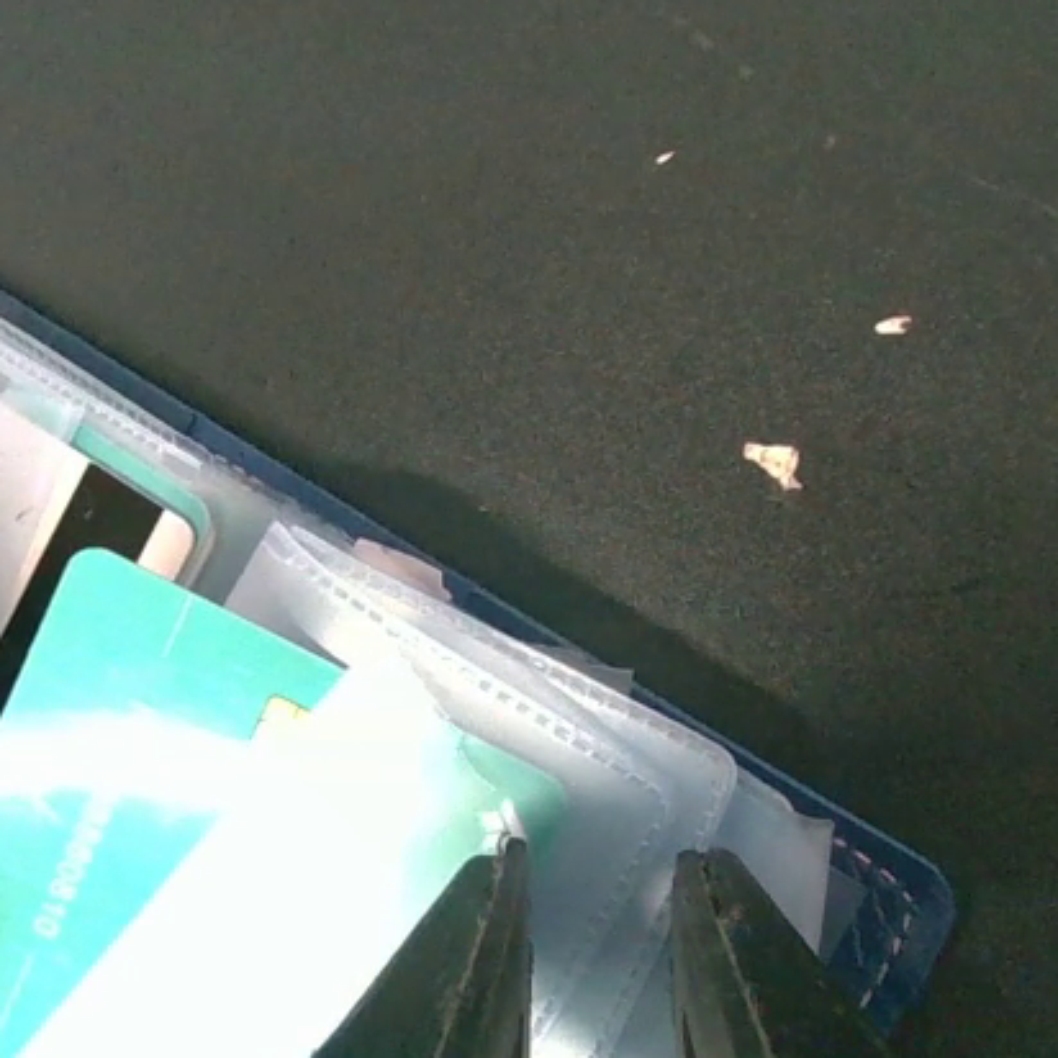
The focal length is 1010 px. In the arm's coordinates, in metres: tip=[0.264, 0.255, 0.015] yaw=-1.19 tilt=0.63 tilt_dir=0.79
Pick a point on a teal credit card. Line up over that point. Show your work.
Teal credit card: at (211, 825)
Going straight down, the gripper lands at: (605, 906)
Gap right in the picture ~ -0.039 m
Gap up in the picture ~ 0.007 m
Picture right, in the arm's axes = (cos(yaw), sin(yaw)) = (cos(-1.19), sin(-1.19)) = (0.372, -0.928)
Picture up, in the arm's axes = (-sin(yaw), cos(yaw)) = (0.928, 0.372)
Move = gap right * picture right + gap up * picture up = -0.039 * (0.372, -0.928) + 0.007 * (0.928, 0.372) = (-0.008, 0.039) m
New position = tip + move = (0.264, 0.255) + (-0.008, 0.039) = (0.256, 0.294) m
Distance to move = sqrt((-0.008)**2 + 0.039**2) = 0.040 m
Lined up before moving (within 0.02 m)? 0.040 >= 0.02, so no
